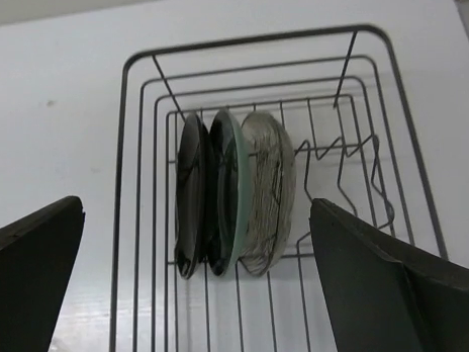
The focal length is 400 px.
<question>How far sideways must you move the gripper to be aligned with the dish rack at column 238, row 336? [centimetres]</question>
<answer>Looks like 3.3 centimetres to the right.</answer>
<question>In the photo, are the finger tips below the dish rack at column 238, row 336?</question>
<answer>No.</answer>
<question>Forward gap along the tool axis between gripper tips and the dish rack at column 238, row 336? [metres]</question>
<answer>It's 0.032 metres.</answer>
